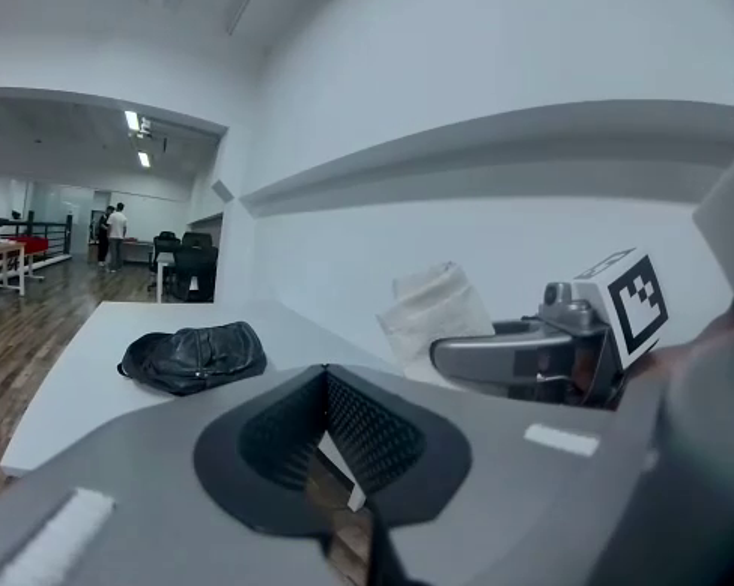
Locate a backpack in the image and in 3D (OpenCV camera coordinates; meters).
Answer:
[191,355], at (-0.436, 0.176, 0.473)

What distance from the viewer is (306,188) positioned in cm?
117.8

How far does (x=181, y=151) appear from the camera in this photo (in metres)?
3.465

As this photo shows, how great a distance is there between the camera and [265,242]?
1.533 meters

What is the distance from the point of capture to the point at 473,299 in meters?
0.180

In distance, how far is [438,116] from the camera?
0.499 meters

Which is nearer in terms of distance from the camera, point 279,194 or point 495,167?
point 495,167

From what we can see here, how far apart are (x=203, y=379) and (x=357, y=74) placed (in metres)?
1.163

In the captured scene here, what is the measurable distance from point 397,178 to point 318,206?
494 millimetres

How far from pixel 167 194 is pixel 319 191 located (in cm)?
588.4

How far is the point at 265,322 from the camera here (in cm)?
100.6

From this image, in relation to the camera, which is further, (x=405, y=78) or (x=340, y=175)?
(x=340, y=175)

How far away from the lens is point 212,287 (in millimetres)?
2269

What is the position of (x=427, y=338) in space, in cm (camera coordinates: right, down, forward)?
(4.7, 3.5, 17.7)

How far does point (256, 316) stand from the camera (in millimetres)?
1051

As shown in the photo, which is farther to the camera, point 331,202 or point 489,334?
point 331,202

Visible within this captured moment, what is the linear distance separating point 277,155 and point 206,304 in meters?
0.956

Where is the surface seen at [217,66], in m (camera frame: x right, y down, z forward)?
(-1.247, -2.001, 1.124)
